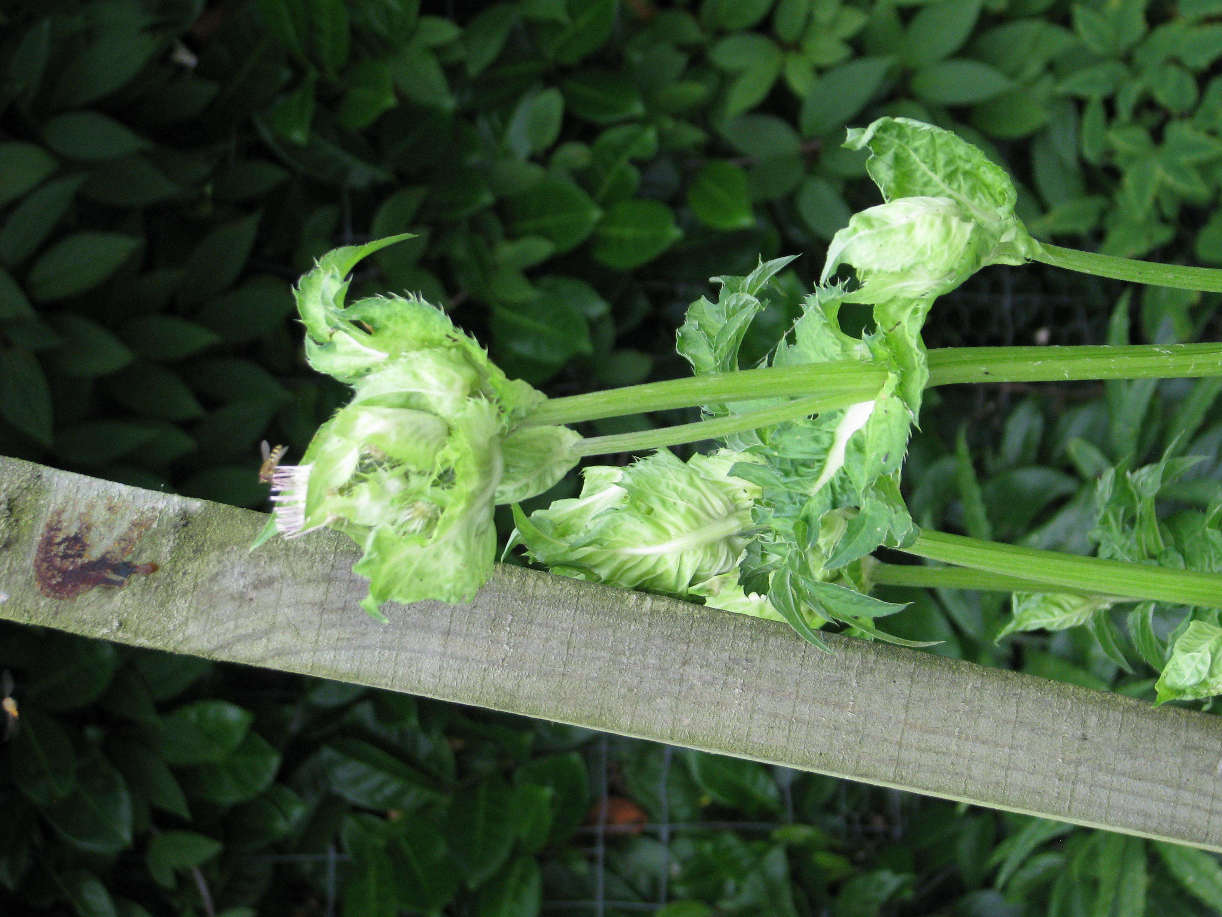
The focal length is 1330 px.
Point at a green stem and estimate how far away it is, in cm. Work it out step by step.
Location: (716, 392)
Edge pixels: (526, 421), (885, 372)
Size in the image = √((885 - 526)² + (421 - 372)²) = 362 px
Real size ≈ 9.8 cm
Distance = focal length × real size / size in the image = 1330 × 9.8 / 362 = 36.0 cm
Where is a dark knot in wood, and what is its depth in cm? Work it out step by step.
Location: (83, 556)
Edge pixels: (35, 568), (155, 521)
Size in the image = √((155 - 35)² + (568 - 521)²) = 129 px
Real size ≈ 4.1 cm
Distance = focal length × real size / size in the image = 1330 × 4.1 / 129 = 42.3 cm
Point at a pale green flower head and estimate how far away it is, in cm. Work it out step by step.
Location: (411, 443)
Edge pixels: (352, 248), (462, 601)
Size in the image = √((462 - 352)² + (601 - 248)²) = 370 px
Real size ≈ 10.1 cm
Distance = focal length × real size / size in the image = 1330 × 10.1 / 370 = 36.3 cm
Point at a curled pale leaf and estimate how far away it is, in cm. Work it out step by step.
Location: (647, 523)
Edge pixels: (522, 543), (749, 509)
Size in the image = √((749 - 522)² + (543 - 509)²) = 230 px
Real size ≈ 7.6 cm
Distance = focal length × real size / size in the image = 1330 × 7.6 / 230 = 43.9 cm
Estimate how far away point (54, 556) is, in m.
0.422
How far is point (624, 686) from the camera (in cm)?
42.9
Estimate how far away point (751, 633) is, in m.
0.433
